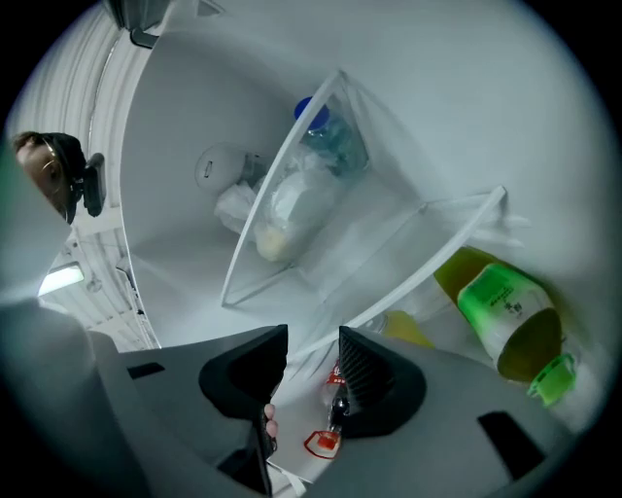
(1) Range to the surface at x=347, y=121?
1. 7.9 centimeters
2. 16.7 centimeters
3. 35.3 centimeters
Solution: 2. 16.7 centimeters
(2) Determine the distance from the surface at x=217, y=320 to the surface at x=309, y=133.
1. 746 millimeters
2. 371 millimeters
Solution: 2. 371 millimeters
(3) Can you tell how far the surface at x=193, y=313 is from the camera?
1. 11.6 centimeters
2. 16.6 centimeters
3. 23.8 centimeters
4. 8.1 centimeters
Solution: 3. 23.8 centimeters
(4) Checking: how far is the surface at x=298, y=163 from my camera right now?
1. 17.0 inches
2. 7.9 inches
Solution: 2. 7.9 inches
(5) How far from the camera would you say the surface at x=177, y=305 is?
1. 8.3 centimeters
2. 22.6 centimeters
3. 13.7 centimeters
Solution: 2. 22.6 centimeters
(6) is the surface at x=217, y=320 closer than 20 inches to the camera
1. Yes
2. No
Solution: 1. Yes
